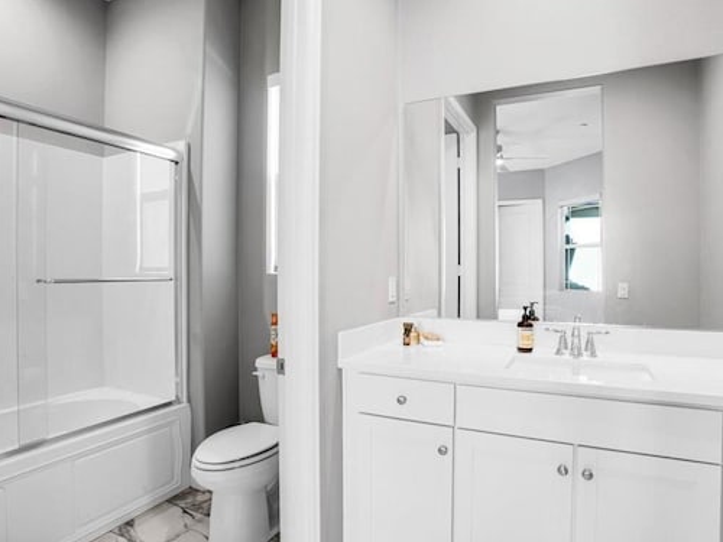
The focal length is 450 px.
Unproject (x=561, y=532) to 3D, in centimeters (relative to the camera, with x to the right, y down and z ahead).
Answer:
(60, 78, 130)

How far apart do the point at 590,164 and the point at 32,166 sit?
8.38ft

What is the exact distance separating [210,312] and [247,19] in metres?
1.83

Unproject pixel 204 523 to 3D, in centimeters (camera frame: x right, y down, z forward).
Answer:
(-73, 119, 216)

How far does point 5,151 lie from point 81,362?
3.89 feet

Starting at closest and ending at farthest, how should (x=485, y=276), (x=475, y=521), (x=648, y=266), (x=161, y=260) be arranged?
(x=475, y=521), (x=648, y=266), (x=485, y=276), (x=161, y=260)

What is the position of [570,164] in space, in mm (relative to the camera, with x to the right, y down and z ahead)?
(877, -448, 1829)

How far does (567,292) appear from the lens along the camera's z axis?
6.05 feet

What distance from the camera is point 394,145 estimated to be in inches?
82.3

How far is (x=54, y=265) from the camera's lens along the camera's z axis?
7.84 ft

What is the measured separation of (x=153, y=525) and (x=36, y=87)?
254 centimetres

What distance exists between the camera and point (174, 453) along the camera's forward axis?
2.46 metres

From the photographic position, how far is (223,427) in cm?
272

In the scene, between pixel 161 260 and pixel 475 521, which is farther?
pixel 161 260

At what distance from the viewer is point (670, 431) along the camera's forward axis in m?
1.17

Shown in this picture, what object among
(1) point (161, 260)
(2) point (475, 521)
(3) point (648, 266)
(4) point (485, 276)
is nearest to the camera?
(2) point (475, 521)

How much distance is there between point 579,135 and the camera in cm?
182

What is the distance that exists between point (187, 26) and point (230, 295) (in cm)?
159

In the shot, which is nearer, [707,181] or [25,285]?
[707,181]

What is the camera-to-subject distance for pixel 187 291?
2620 mm

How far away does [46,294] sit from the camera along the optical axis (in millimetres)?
2377

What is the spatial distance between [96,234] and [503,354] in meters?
2.23
